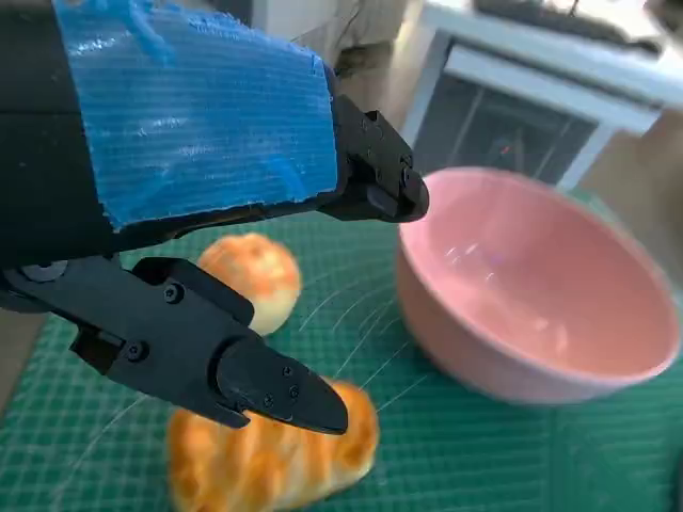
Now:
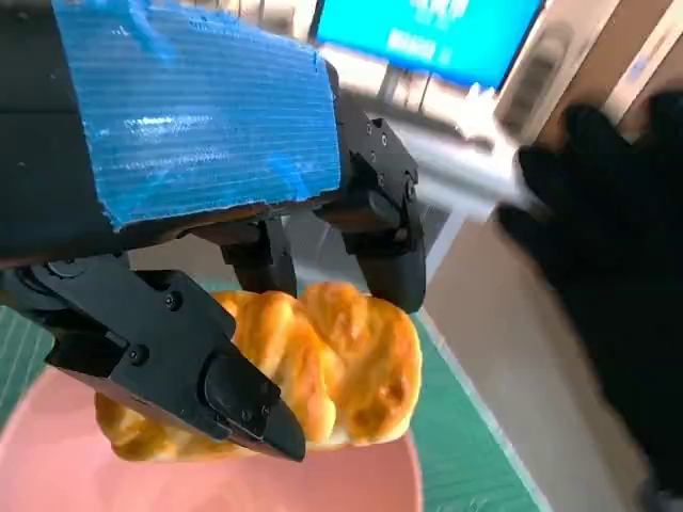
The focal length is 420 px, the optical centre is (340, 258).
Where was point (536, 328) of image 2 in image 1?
[675, 259]
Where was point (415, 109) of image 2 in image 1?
[567, 11]
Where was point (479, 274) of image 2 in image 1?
[610, 201]
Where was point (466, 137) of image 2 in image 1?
[630, 38]
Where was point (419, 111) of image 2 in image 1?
[572, 13]
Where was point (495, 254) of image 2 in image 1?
[630, 180]
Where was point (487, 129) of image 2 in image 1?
[649, 30]
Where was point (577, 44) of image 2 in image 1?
out of view
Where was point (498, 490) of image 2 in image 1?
out of view
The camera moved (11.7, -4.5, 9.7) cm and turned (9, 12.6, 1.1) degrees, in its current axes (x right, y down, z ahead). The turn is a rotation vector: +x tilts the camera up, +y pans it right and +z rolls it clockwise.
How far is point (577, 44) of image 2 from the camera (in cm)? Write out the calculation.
Match in image 1: out of view, so can't triangulate
Estimated depth ≈ 385.8 cm
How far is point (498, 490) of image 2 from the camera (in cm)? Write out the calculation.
Match in image 1: out of view, so can't triangulate
Estimated depth ≈ 34.6 cm
